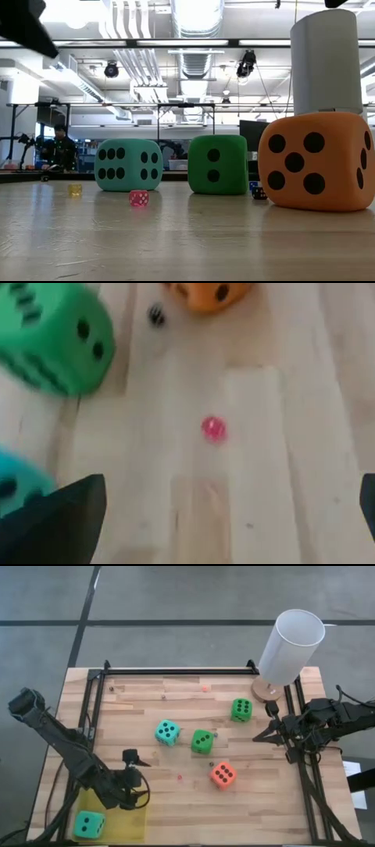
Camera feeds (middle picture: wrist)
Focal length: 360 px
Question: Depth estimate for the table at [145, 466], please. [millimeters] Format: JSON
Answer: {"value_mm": 283}

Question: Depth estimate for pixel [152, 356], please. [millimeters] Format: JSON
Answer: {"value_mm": 334}

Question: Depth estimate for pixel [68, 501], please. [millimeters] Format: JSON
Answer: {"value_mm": 85}

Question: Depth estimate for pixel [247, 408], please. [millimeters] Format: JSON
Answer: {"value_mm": 284}

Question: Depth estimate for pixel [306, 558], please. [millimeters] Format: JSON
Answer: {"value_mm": 224}

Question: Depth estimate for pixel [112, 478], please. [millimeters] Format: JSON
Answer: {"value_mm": 285}

